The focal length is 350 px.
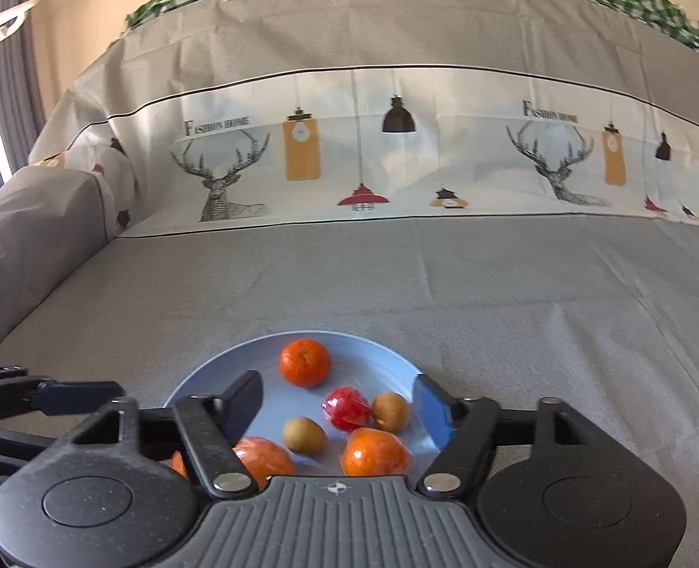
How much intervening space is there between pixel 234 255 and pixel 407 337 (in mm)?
267

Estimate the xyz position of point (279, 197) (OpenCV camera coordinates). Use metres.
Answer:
(-0.118, -0.149, 0.590)

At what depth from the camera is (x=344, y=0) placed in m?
0.488

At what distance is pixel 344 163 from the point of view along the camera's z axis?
0.589 meters

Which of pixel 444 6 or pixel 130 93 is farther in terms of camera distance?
pixel 130 93

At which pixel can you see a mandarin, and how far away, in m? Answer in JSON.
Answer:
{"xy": [305, 362], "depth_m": 0.256}

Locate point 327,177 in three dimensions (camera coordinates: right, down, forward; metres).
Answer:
(-0.037, -0.183, 0.595)

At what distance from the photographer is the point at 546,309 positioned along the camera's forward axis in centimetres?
32.6

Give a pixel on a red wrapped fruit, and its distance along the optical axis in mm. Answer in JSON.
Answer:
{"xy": [347, 409], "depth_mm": 221}

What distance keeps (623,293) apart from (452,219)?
0.262m

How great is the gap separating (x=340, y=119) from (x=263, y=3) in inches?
11.21

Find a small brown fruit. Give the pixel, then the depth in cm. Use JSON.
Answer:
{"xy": [304, 434], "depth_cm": 20.6}

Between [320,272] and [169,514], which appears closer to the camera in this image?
[169,514]

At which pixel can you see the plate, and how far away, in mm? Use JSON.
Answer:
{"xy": [380, 351], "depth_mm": 266}

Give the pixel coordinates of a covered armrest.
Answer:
(23, 242)

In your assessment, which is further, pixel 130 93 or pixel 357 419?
pixel 130 93

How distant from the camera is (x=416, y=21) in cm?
49.6

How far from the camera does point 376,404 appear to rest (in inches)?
8.99

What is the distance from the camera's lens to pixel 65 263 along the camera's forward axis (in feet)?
1.334

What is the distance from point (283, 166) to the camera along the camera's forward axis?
0.596 metres

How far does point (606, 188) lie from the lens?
55.5 centimetres

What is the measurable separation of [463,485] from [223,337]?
1.009 ft
